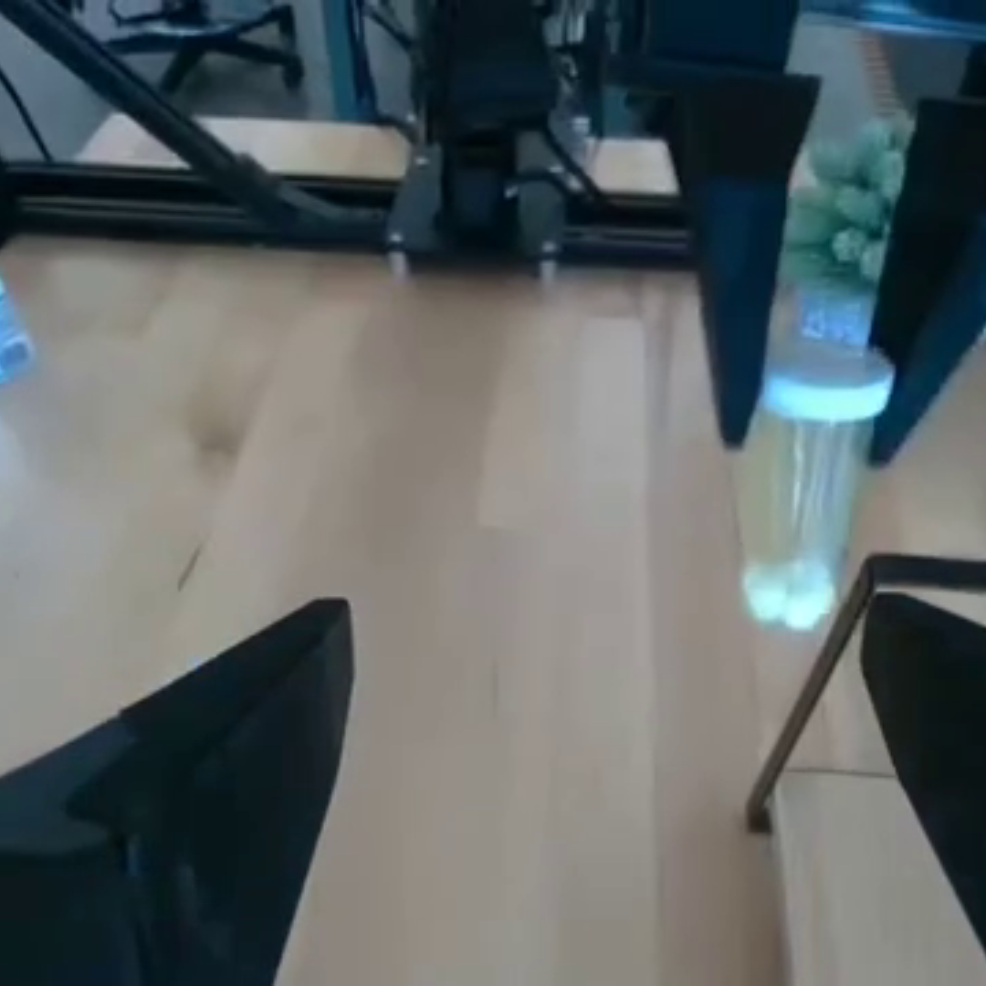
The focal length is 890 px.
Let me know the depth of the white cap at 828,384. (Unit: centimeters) Roughly 17.2 cm.
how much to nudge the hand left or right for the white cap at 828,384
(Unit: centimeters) That's 4.5 cm to the right.
